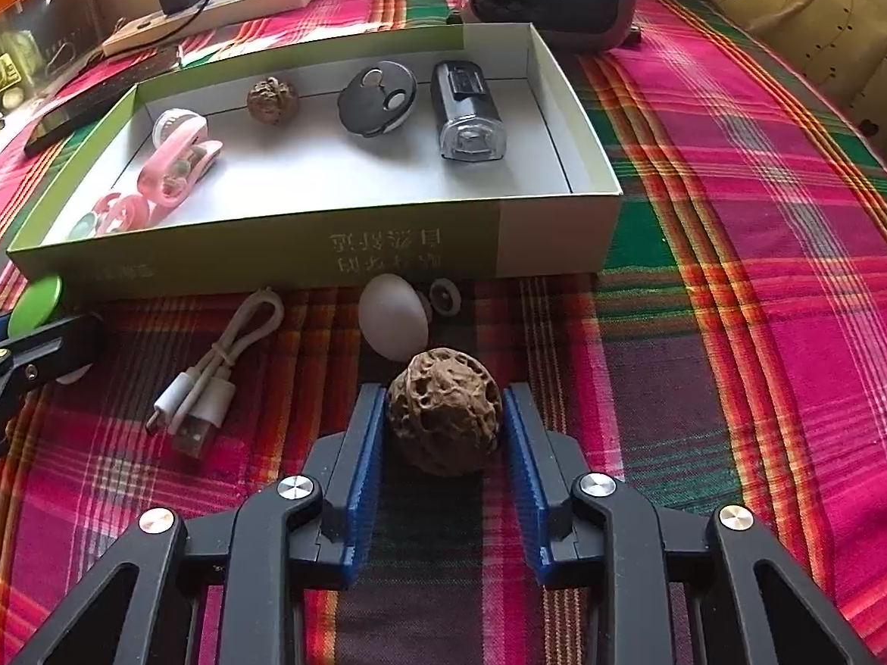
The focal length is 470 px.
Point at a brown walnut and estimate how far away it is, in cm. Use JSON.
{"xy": [444, 421], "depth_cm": 10.1}
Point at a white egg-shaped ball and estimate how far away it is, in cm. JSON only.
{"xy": [395, 313], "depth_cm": 12.5}
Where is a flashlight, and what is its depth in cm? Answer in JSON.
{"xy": [466, 113], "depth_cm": 18.5}
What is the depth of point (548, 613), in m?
0.09
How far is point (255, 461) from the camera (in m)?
0.12
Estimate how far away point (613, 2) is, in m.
0.23
